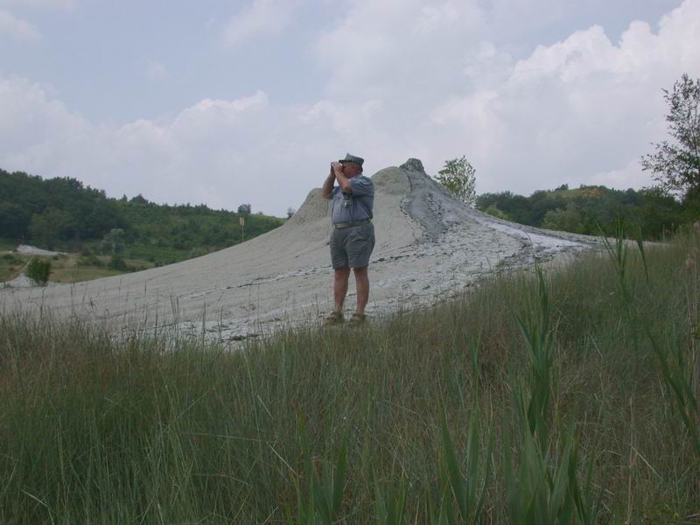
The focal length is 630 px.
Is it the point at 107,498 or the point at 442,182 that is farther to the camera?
the point at 442,182

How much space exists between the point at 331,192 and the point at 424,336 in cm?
270

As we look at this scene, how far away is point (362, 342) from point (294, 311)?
2912mm

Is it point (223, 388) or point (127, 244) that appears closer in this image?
point (223, 388)

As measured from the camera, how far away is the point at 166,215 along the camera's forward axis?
46812mm

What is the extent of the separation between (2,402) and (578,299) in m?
4.03

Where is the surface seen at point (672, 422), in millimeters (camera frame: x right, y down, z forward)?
(1118, 554, 2189)

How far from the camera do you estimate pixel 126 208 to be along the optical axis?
47281 mm

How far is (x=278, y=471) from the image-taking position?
2.14 metres

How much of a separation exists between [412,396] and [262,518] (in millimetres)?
1082

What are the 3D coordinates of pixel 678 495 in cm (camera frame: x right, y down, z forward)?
(95, 67, 183)

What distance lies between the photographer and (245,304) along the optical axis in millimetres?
8367

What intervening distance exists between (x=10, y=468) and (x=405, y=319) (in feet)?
8.84

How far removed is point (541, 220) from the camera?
44.7 meters

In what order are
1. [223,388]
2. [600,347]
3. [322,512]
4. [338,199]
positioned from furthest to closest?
[338,199], [600,347], [223,388], [322,512]

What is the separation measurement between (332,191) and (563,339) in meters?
2.92

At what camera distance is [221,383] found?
9.86 feet

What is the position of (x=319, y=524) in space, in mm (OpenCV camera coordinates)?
(-77, 666, 1605)

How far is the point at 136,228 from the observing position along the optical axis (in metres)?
40.7

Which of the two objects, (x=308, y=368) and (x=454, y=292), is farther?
(x=454, y=292)

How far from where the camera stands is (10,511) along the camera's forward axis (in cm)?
216

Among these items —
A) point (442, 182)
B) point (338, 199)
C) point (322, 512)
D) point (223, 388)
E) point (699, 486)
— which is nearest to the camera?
point (322, 512)

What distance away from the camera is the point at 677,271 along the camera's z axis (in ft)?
18.7
